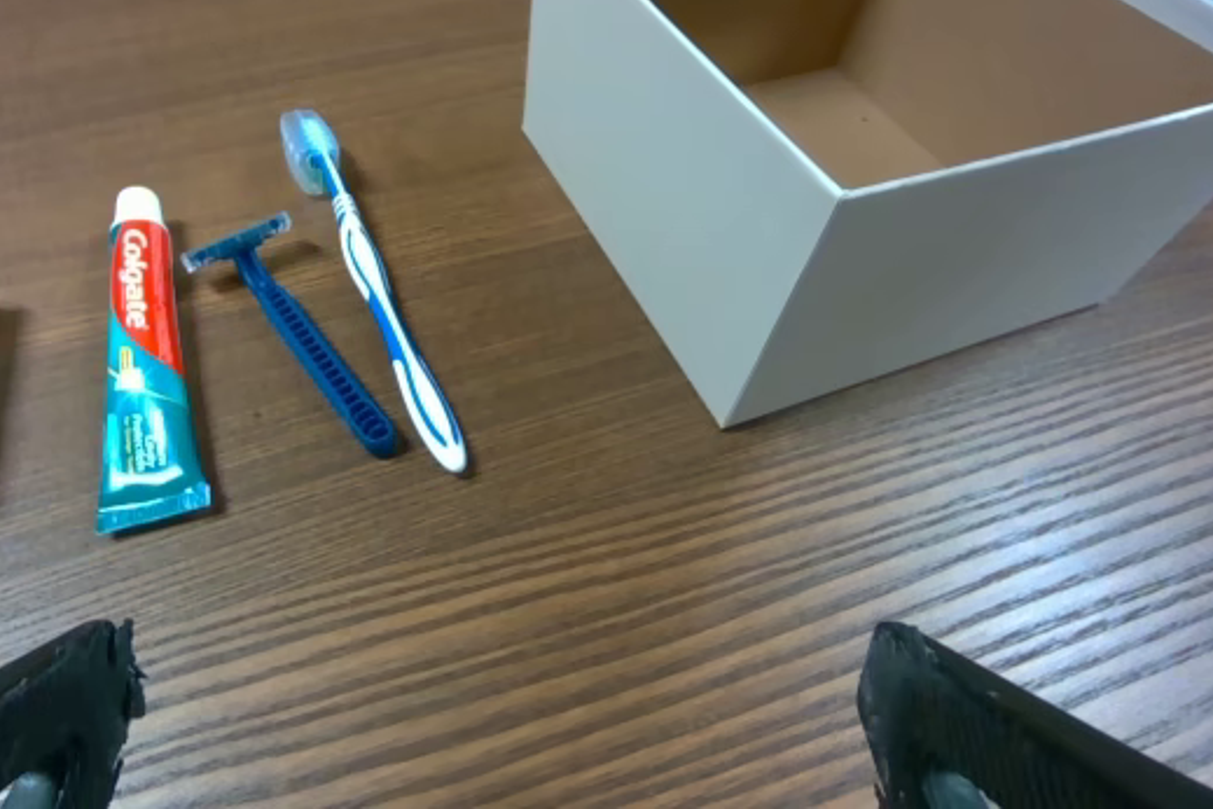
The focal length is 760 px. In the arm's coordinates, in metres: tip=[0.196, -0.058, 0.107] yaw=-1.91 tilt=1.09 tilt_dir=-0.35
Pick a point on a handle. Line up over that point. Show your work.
Handle: pixel (431, 412)
Where the gripper would land: (482, 803)
Gap right in the image ≈ -0.020 m
Gap up in the image ≈ 0.113 m
Image right, in the arm's axes = (cos(yaw), sin(yaw)) = (cos(-1.91), sin(-1.91)) = (-0.333, -0.943)
Image up, in the arm's axes = (-sin(yaw), cos(yaw)) = (0.943, -0.333)
Move = gap right · image right + gap up · image up = -0.020 · (-0.333, -0.943) + 0.113 · (0.943, -0.333) = (0.113, -0.019) m
Target = tip + move = (0.196, -0.058) + (0.113, -0.019) = (0.309, -0.077) m
Distance to move = √(0.113² + (-0.019)²) = 0.115 m
Already lined up (within 0.02 m)? 0.115 ≥ 0.02, so no
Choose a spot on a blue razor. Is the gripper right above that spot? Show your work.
Blue razor: pixel (351, 400)
Where the gripper would land: (482, 803)
Gap right in the image ≈ -0.047 m
Gap up in the image ≈ 0.119 m
Image right, in the arm's axes = (cos(yaw), sin(yaw)) = (cos(-1.91), sin(-1.91)) = (-0.333, -0.943)
Image up, in the arm's axes = (-sin(yaw), cos(yaw)) = (0.943, -0.333)
Move = gap right · image right + gap up · image up = -0.047 · (-0.333, -0.943) + 0.119 · (0.943, -0.333) = (0.128, 0.005) m
Target = tip + move = (0.196, -0.058) + (0.128, 0.005) = (0.324, -0.053) m
Distance to move = √(0.128² + 0.005²) = 0.128 m
Lined up (within 0.02 m)? 0.128 ≥ 0.02, so no
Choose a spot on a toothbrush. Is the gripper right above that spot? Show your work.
Toothbrush: pixel (309, 143)
Where the gripper would land: (482, 803)
Gap right in the image ≈ -0.078 m
Gap up in the image ≈ 0.238 m
Image right, in the arm's axes = (cos(yaw), sin(yaw)) = (cos(-1.91), sin(-1.91)) = (-0.333, -0.943)
Image up, in the arm's axes = (-sin(yaw), cos(yaw)) = (0.943, -0.333)
Move = gap right · image right + gap up · image up = -0.078 · (-0.333, -0.943) + 0.238 · (0.943, -0.333) = (0.250, -0.006) m
Target = tip + move = (0.196, -0.058) + (0.250, -0.006) = (0.446, -0.064) m
Distance to move = √(0.250² + (-0.006)²) = 0.250 m
Lined up (within 0.02 m)? 0.250 ≥ 0.02, so no
